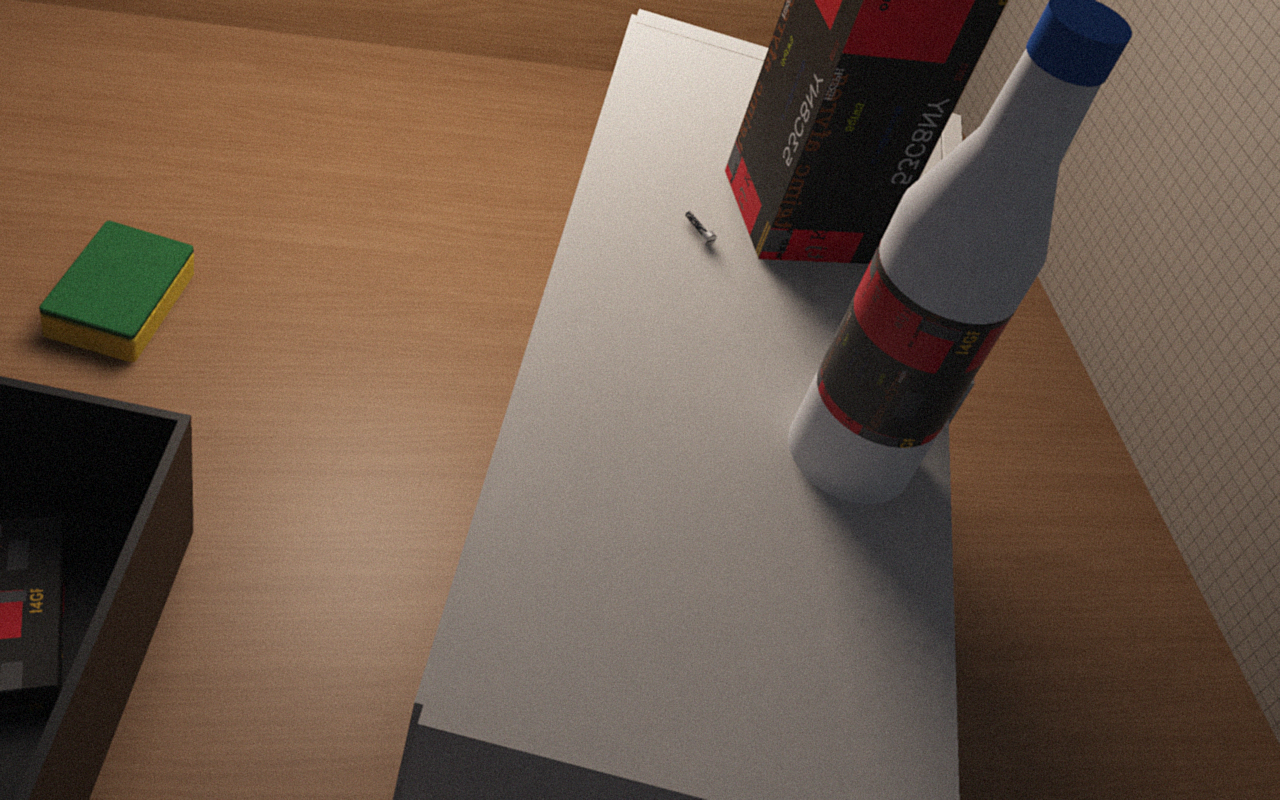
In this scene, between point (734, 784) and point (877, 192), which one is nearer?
point (734, 784)

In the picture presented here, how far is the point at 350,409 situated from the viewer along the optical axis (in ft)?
3.184

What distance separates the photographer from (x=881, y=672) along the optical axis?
51.6cm

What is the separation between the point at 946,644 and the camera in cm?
53.4

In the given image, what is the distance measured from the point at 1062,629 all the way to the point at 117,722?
67.8 centimetres

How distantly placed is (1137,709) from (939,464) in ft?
1.529

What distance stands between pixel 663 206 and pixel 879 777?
330 millimetres

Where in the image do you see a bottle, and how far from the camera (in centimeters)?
(952, 268), 47.8 centimeters

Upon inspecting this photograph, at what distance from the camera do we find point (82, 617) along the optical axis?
0.803 metres

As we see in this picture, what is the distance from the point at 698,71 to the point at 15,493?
51.9 centimetres

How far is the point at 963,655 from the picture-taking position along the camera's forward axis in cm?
95.2

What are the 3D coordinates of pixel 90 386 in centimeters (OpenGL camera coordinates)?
(-39.7, 1.0, -92.7)

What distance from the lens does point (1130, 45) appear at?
1.175m

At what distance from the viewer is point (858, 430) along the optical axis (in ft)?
1.790

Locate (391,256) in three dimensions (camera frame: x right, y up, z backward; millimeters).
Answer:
(-212, 122, -1094)

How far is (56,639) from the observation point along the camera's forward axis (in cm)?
76.2

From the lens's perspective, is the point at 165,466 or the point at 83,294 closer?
the point at 165,466

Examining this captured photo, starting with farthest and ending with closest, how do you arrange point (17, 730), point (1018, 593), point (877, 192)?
point (1018, 593)
point (17, 730)
point (877, 192)
